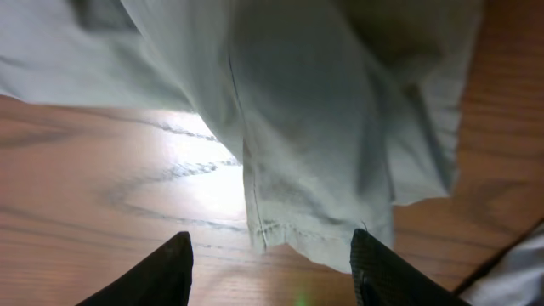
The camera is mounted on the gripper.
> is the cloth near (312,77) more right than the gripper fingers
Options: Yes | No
Yes
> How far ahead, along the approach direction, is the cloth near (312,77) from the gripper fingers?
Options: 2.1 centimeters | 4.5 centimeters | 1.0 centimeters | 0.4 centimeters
4.5 centimeters
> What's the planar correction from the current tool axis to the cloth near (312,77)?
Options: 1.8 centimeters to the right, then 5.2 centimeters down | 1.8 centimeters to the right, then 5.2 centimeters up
1.8 centimeters to the right, then 5.2 centimeters up
